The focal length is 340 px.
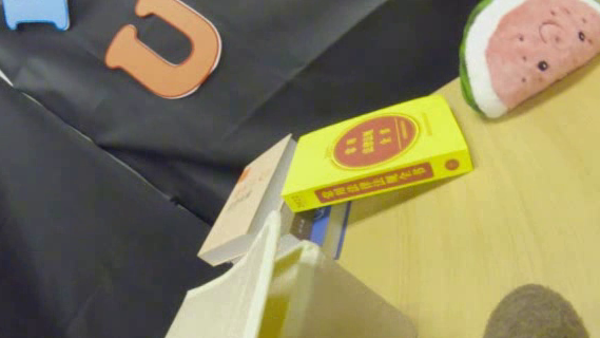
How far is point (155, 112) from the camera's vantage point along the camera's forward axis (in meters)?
0.917

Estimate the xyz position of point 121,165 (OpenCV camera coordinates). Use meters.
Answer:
(-0.591, -0.029, 1.031)

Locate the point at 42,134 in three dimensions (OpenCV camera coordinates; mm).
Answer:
(-851, -170, 907)

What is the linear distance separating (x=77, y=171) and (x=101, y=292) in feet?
1.486

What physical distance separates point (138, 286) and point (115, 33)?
2.859 ft

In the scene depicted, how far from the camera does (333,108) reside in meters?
0.792

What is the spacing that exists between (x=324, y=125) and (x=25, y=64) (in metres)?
1.092

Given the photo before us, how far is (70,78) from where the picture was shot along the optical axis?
2.954 feet

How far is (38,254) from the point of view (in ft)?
2.434

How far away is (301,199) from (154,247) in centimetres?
69.9

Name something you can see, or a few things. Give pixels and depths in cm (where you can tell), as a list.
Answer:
- yellow book (378, 151): 46.6 cm
- watermelon plush (534, 44)
- desk (558, 188)

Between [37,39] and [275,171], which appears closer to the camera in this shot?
[275,171]

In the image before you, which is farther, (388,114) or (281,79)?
(281,79)

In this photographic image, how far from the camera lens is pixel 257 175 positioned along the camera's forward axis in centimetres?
65.0

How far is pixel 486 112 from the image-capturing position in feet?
1.380

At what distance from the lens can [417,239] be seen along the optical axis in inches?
15.04

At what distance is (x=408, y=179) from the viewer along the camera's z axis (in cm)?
43.1
